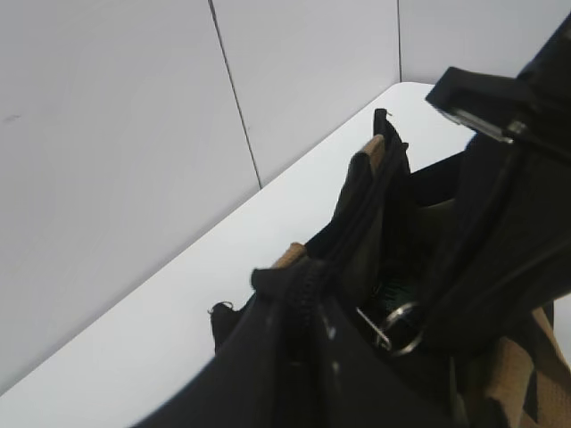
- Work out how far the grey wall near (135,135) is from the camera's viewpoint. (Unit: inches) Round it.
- 18 inches from the camera.
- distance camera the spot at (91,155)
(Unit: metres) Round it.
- Somewhere near 0.42 metres.
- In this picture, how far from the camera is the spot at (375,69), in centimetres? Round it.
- That's 74 centimetres.
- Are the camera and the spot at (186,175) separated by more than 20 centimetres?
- yes
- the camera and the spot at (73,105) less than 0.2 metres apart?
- no
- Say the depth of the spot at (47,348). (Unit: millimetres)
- I'd say 443 millimetres.
